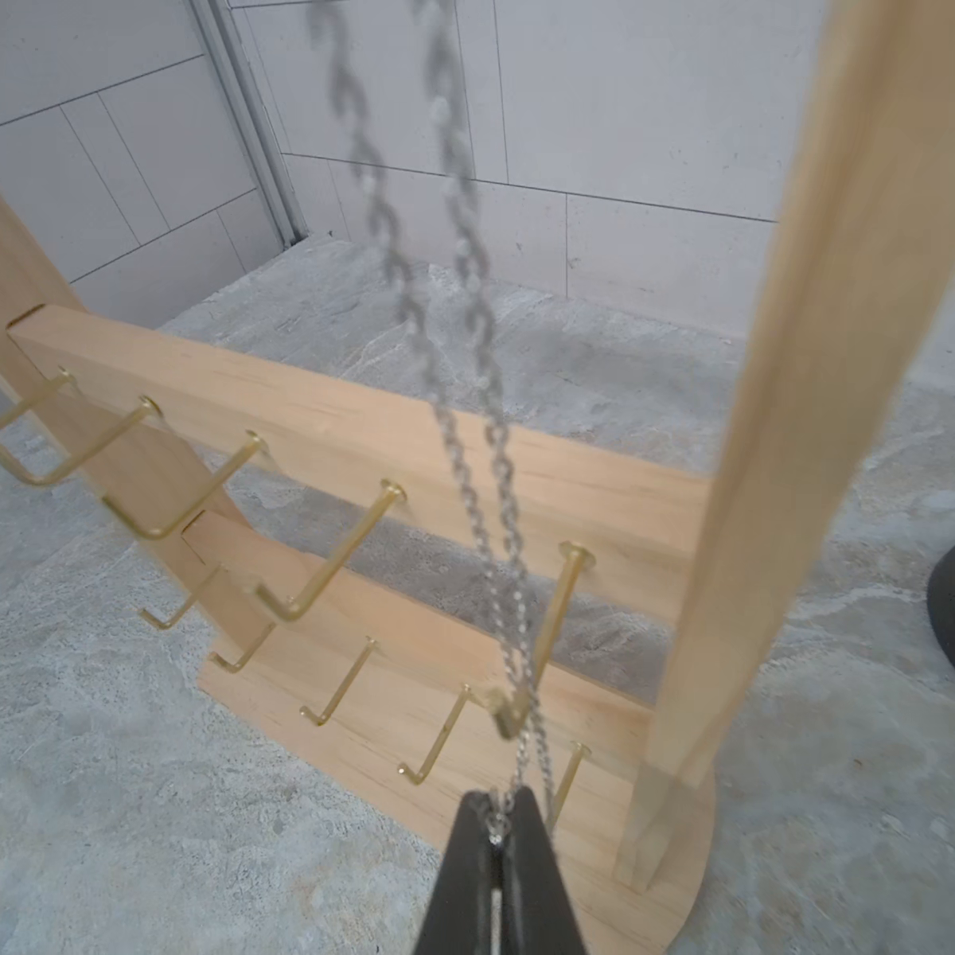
> Tell me how far the end effector's fingertips are from the wooden stand at (396, 654). Measure in metres. Format: JSON
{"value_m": 0.101}
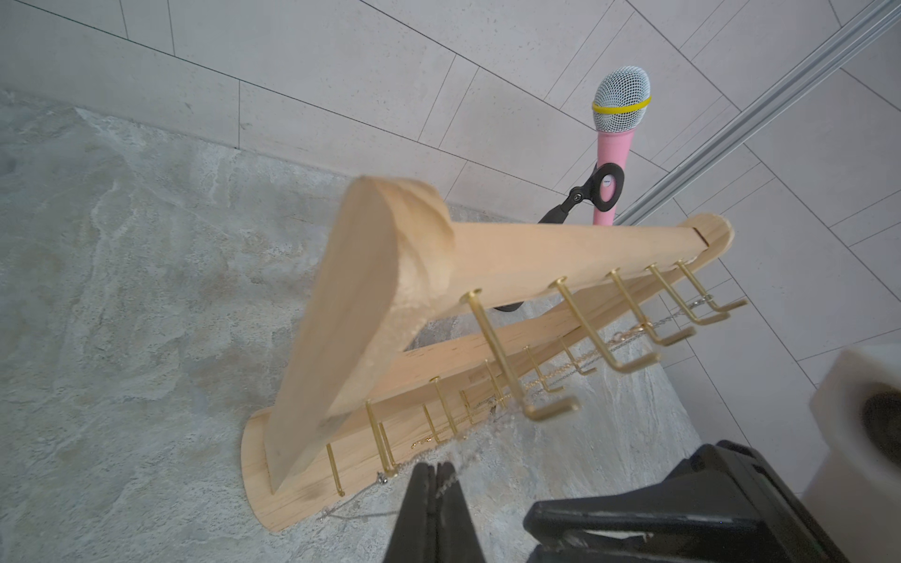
> Tell me how far the end effector's fingertips are from the pink microphone at (624, 90). Measure in metres. Format: JSON
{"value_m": 0.352}
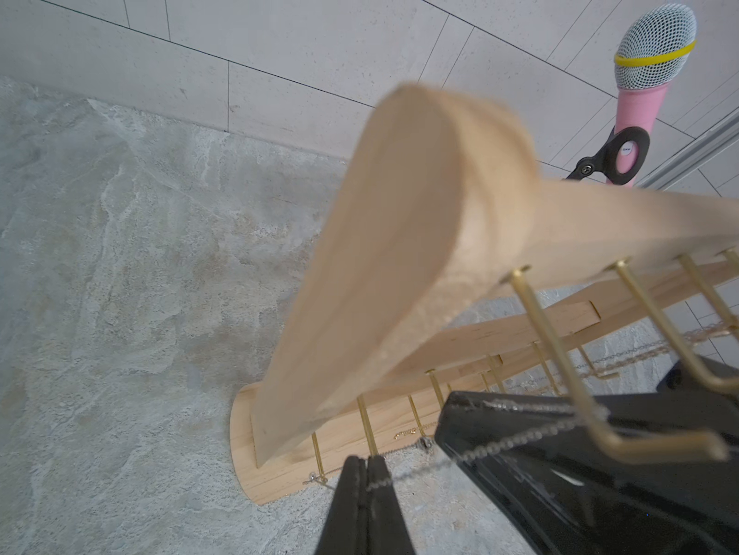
> Tell me how far the end effector's fingertips are from the pink microphone at (656, 45). Measure in metres. Format: JSON
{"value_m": 0.356}
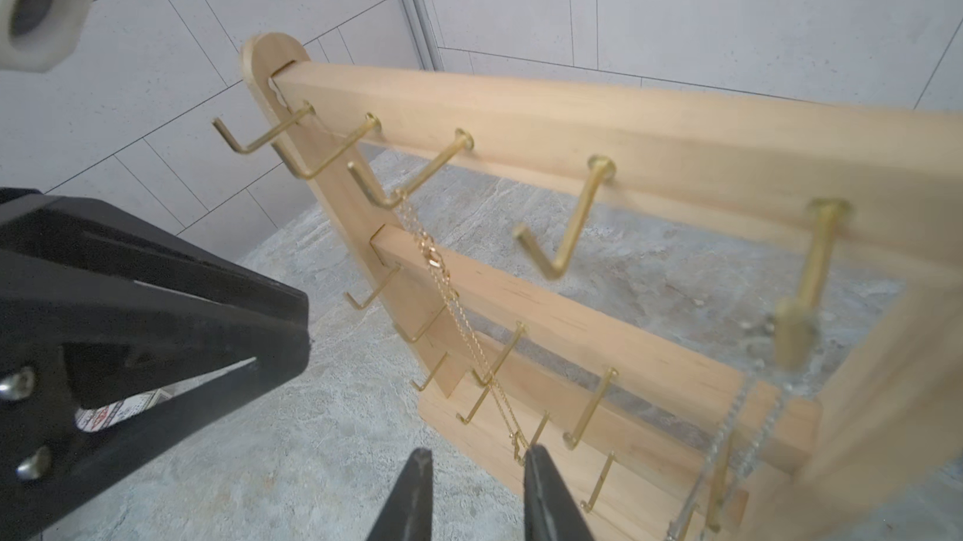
> Tell me how far the end effector's fingertips are from the pale wooden stand at (725, 164). Measure in metres. Format: JSON
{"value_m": 0.081}
